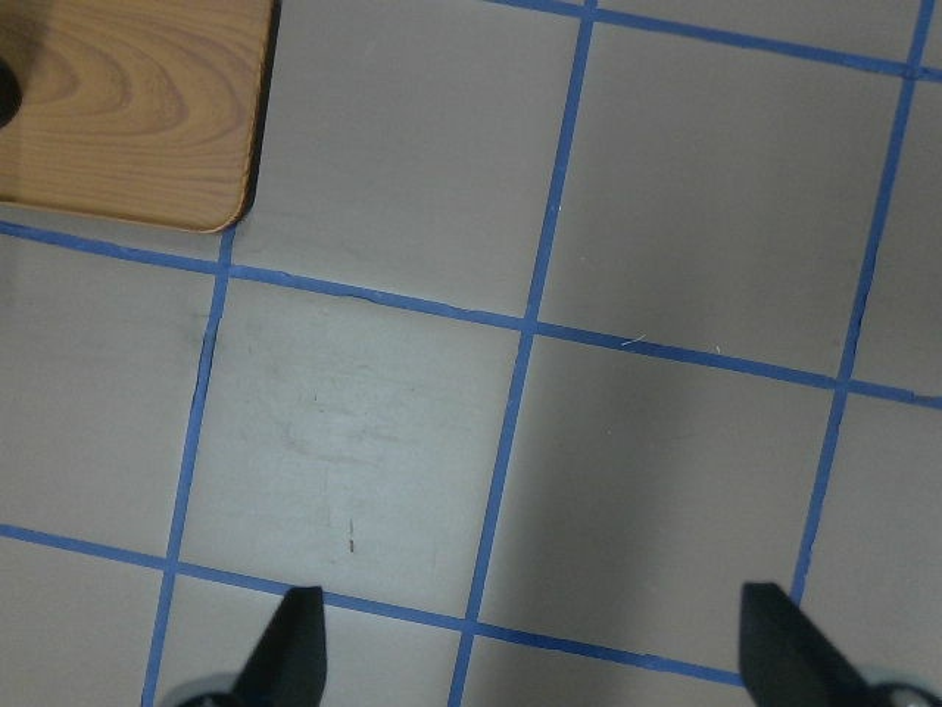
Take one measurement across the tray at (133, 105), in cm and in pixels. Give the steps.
Physical size ≈ 19.7 cm
Edge pixels: (13, 116), (261, 116)
Size in the image = 261 − 13 = 248 px
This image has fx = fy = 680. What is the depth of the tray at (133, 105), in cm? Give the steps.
Distance from the camera = focal length × physical size ÷ size in the image = 680 × 19.7 ÷ 248 = 54.0 cm
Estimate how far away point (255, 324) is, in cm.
53.1
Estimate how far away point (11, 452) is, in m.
0.542
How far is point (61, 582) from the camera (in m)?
0.544
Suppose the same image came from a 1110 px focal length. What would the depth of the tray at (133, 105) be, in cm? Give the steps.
Distance from the camera = focal length × physical size ÷ size in the image = 1110 × 19.7 ÷ 248 = 88.2 cm
